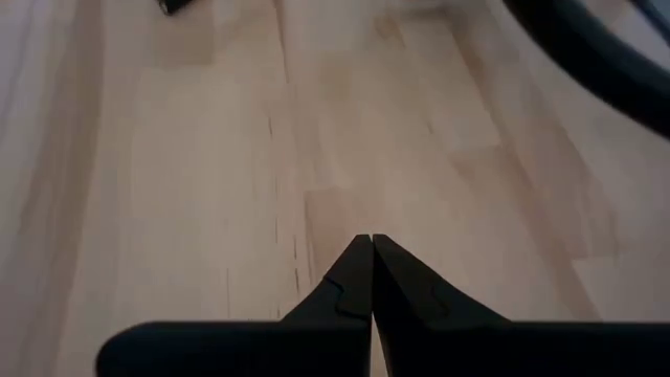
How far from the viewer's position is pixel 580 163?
220 millimetres

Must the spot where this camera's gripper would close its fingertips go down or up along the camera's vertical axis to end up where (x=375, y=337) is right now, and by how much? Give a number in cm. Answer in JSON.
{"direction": "down", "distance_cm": 4.8}

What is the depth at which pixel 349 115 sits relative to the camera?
21.7 cm

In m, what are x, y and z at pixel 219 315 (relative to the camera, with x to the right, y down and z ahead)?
(-0.054, 0.056, 0.154)

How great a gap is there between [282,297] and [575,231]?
17.0 centimetres

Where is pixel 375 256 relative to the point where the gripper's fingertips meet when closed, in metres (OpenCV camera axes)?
(0.000, -0.002, -0.021)

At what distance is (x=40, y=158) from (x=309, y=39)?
180 mm

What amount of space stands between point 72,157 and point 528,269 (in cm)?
25.4

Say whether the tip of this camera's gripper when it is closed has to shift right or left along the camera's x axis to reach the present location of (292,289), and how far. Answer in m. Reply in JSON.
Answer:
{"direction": "left", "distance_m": 0.032}

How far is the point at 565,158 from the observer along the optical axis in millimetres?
220

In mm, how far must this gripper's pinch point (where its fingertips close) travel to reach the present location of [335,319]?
54

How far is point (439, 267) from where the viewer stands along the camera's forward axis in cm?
17.6

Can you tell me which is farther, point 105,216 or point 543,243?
point 543,243

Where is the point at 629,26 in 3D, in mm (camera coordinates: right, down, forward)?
(262, -148, 301)

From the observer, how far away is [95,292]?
6.01 inches

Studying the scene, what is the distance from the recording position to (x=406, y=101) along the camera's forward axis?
22.8 cm

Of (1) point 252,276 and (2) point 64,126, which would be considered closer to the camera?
(1) point 252,276

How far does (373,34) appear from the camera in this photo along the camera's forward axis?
0.26 m

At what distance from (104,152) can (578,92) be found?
1.056 ft

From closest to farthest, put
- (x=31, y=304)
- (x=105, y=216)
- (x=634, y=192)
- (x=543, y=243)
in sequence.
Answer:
(x=31, y=304) < (x=105, y=216) < (x=543, y=243) < (x=634, y=192)

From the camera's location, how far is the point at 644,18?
309mm

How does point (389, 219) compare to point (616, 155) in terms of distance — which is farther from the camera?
point (616, 155)

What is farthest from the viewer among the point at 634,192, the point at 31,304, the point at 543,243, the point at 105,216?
the point at 634,192

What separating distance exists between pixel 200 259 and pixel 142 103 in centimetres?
10.8

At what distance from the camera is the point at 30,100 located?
0.645 feet

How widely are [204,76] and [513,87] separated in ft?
0.71

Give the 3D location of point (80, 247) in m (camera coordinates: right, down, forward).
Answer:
(-0.123, 0.027, 0.161)
